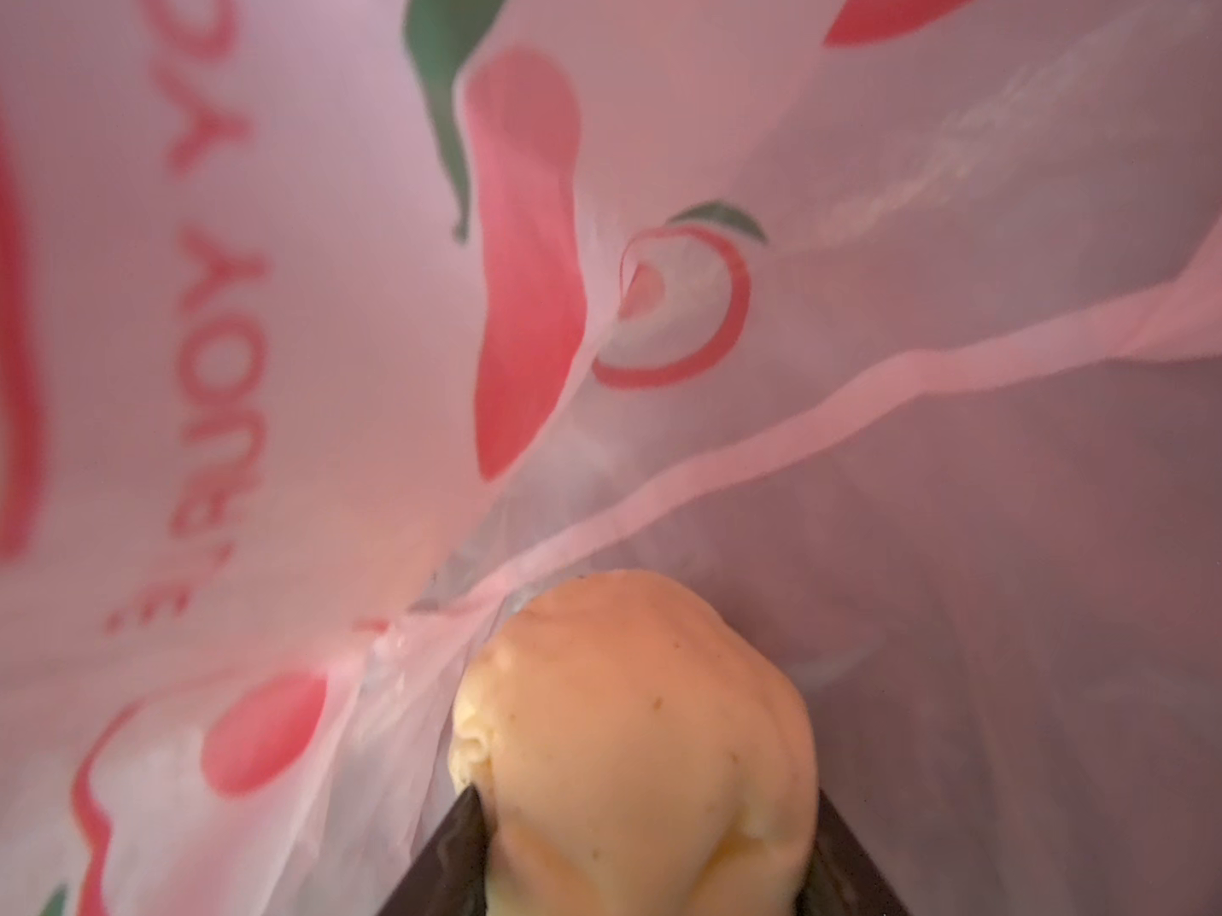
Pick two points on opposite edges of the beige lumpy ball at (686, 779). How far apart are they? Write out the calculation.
True span ≈ 4.8 cm
Edge pixels: (491, 832), (813, 746)
Span in the image = √((813 − 491)² + (832 − 746)²) = 333 px
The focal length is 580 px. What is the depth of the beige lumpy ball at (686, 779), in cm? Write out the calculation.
Distance = focal length × true span / span in the image = 580 × 4.8 / 333 = 8.4 cm
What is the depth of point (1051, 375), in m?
0.101
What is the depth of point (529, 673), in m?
0.087
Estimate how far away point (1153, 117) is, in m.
0.098
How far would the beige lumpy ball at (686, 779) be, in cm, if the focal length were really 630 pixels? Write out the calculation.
Distance = focal length × true span / span in the image = 630 × 4.8 / 333 = 9.1 cm
